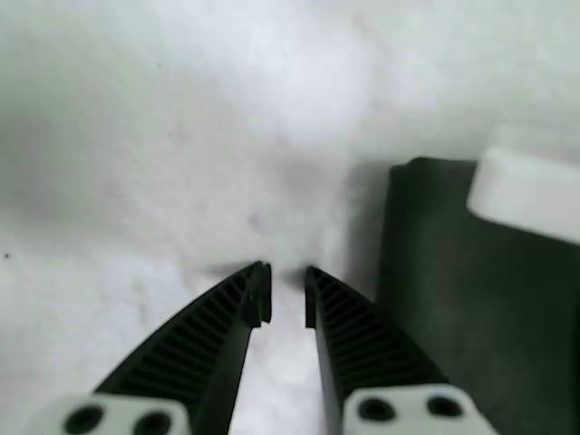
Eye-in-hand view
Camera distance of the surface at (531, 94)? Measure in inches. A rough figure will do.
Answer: 4 inches.
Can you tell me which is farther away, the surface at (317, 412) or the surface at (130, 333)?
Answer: The surface at (317, 412).
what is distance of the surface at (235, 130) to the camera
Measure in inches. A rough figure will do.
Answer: 4 inches.
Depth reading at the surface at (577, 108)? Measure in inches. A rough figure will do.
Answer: 4 inches.
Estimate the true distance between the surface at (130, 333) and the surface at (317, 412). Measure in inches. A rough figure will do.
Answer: 3 inches.
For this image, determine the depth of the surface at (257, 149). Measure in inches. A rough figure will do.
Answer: 4 inches.
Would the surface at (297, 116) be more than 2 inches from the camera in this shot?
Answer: Yes.
